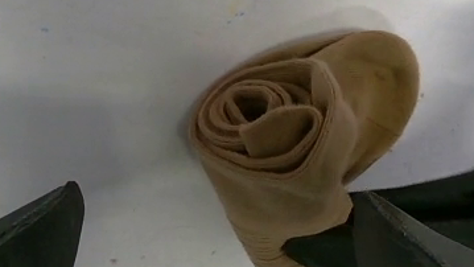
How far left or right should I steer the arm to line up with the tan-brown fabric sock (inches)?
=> 1.0 in right
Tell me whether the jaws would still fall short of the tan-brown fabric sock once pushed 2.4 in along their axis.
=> no
